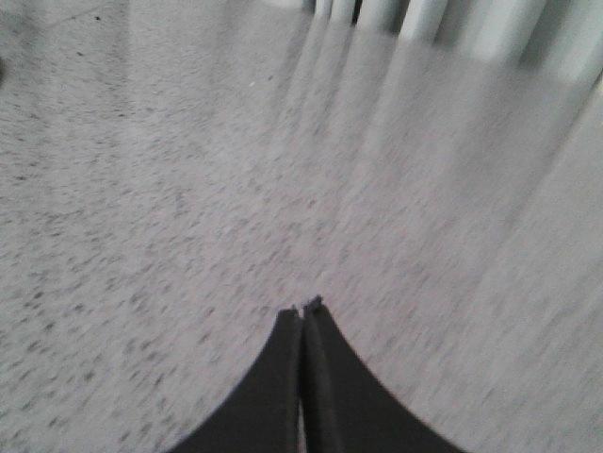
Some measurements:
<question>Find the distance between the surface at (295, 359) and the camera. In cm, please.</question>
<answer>about 8.8 centimeters</answer>
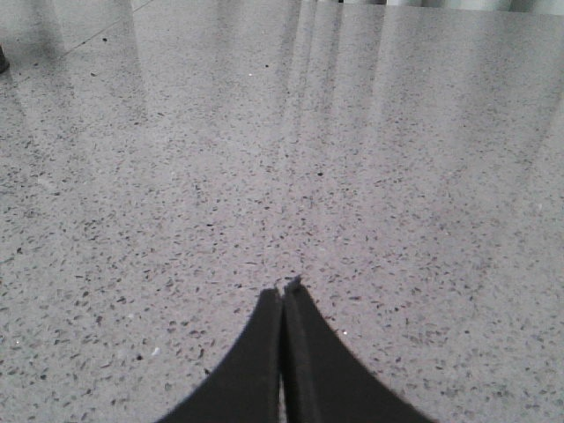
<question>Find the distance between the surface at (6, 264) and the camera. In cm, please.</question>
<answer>about 18.5 centimeters</answer>
